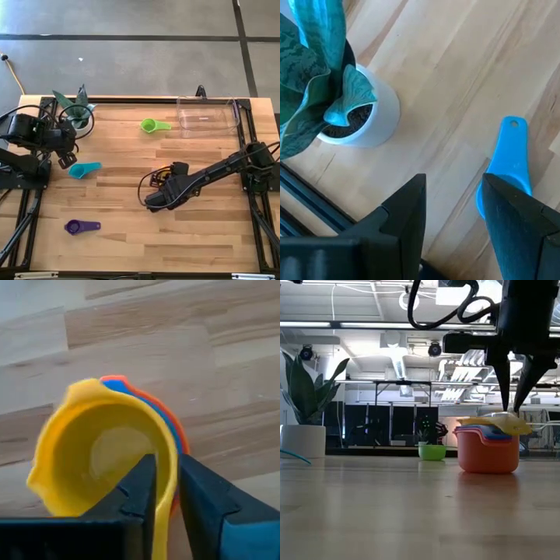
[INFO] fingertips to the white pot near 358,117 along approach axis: 0.185 meters.
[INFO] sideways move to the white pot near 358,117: Left 0.097 meters.
